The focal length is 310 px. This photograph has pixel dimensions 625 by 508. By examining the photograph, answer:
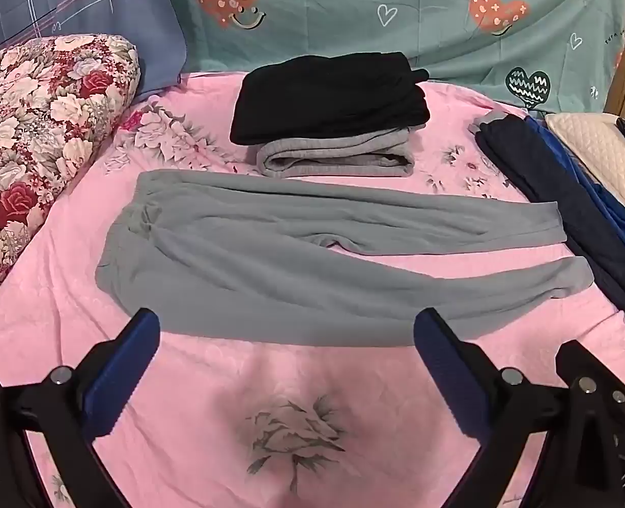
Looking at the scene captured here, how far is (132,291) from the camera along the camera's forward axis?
284 millimetres

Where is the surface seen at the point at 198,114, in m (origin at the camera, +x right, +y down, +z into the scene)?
(-0.210, -0.257, 0.514)

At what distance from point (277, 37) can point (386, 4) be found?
24.5 centimetres

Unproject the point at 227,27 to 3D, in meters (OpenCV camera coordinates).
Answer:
(-0.178, -0.490, 0.535)

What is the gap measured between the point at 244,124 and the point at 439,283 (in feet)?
0.99

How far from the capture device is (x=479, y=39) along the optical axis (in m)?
0.49

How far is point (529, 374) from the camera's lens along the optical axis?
9.73 inches

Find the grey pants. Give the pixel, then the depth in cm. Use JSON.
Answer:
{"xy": [285, 249], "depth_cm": 32.9}

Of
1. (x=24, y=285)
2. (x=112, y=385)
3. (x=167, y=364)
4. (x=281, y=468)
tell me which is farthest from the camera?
(x=24, y=285)

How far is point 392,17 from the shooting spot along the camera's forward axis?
49.5cm

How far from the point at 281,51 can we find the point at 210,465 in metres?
0.72

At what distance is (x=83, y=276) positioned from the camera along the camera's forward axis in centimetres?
30.3

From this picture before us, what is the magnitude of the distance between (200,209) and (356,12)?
0.51 metres

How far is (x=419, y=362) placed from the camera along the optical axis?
26.3 centimetres

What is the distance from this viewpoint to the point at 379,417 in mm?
228

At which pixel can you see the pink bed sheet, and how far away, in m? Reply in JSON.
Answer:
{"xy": [295, 412], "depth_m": 0.229}

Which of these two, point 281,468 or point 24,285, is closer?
point 281,468

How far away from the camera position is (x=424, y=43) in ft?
1.71

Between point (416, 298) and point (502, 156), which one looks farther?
point (502, 156)
